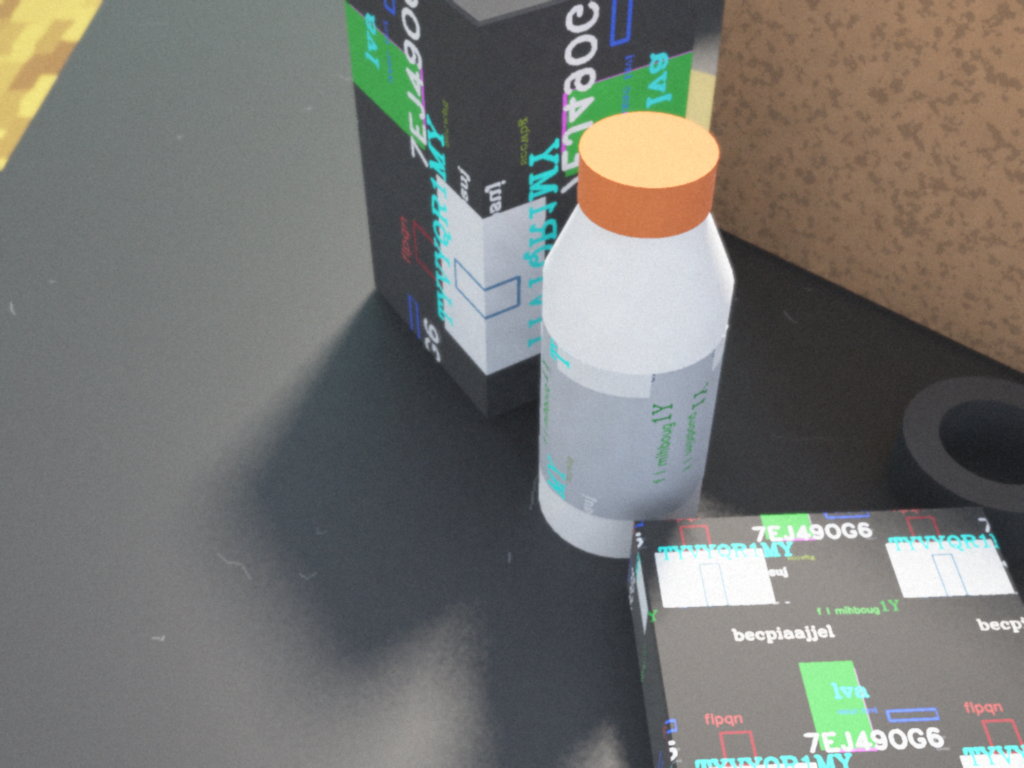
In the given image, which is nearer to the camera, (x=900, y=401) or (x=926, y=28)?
(x=926, y=28)

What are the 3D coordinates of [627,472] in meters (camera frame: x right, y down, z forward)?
(0.029, 0.022, 0.295)

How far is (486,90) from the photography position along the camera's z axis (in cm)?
28.0

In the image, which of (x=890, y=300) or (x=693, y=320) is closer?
(x=693, y=320)

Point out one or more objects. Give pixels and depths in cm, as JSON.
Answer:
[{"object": "bottle", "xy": [632, 333], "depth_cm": 26.4}]

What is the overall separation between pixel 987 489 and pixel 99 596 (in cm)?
23.4

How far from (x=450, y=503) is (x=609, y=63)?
126 millimetres

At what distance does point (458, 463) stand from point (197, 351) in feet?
0.321

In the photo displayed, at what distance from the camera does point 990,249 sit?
35.3 centimetres

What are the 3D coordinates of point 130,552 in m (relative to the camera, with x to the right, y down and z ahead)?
(-0.103, 0.045, 0.320)

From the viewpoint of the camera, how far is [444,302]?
0.350 m

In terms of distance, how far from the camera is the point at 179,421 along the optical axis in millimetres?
356

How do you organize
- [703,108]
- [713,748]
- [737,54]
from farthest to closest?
1. [703,108]
2. [737,54]
3. [713,748]

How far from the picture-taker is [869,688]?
10.17 inches

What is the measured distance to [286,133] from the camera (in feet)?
1.552

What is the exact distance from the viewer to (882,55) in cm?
34.4

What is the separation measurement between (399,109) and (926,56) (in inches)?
5.87

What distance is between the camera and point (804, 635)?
26.8cm
